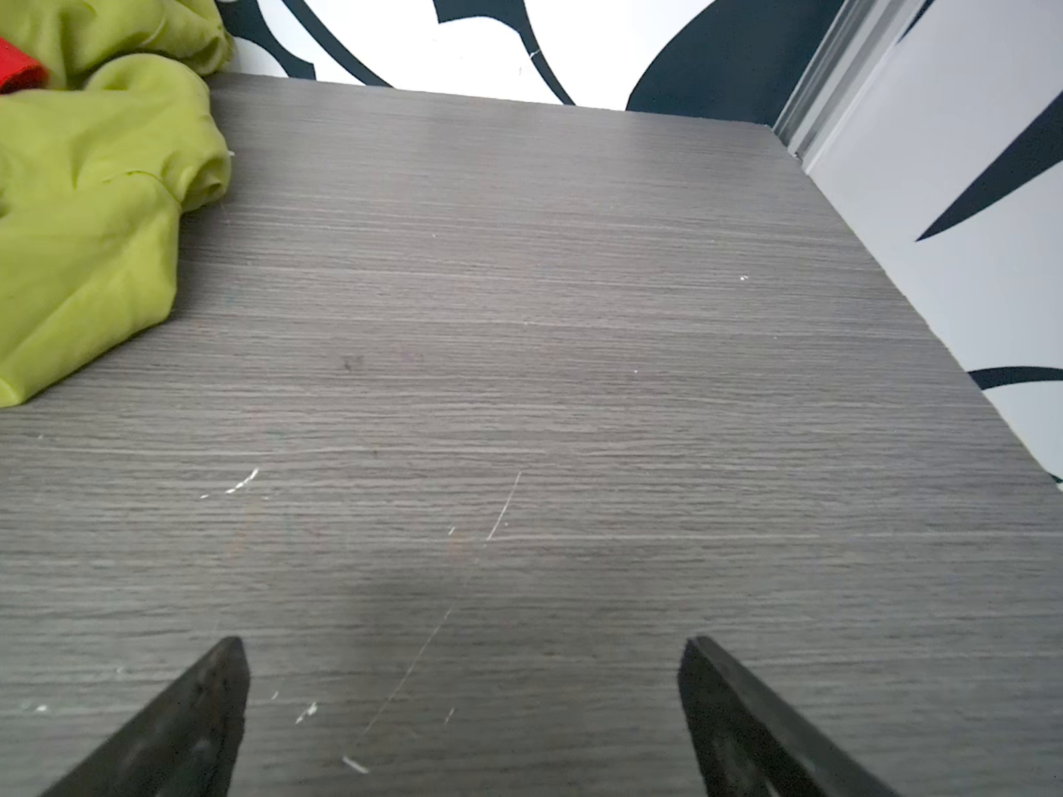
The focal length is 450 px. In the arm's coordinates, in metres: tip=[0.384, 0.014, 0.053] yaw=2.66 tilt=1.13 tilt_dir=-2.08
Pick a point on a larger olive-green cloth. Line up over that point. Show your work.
Larger olive-green cloth: pixel (20, 220)
Spot straight below the gripper: (458, 688)
Gap right in the picture ≈ -0.155 m
Gap up in the picture ≈ 0.126 m
Picture right, in the arm's axes = (cos(yaw), sin(yaw)) = (cos(2.66), sin(2.66)) = (-0.886, 0.463)
Picture up, in the arm's axes = (-sin(yaw), cos(yaw)) = (-0.463, -0.886)
Move = gap right × picture right + gap up × picture up = -0.155 × (-0.886, 0.463) + 0.126 × (-0.463, -0.886) = (0.079, -0.183) m
New position = tip + move = (0.384, 0.014) + (0.079, -0.183) = (0.463, -0.169) m
Length of the move = √(0.079² + (-0.183)²) = 0.199 m
Lined up to begin with (within 0.02 m)? 0.199 ≥ 0.02, so no
